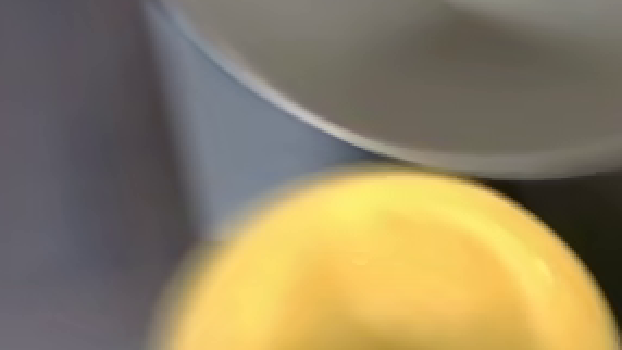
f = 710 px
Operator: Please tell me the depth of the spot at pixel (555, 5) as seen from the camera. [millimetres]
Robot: Around 209 millimetres.
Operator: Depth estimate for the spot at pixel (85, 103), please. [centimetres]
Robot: Around 26.3 centimetres.
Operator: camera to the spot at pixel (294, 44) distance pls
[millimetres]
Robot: Around 201 millimetres.
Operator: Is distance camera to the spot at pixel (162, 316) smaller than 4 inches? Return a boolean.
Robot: False
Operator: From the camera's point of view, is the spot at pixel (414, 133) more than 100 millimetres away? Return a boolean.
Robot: True
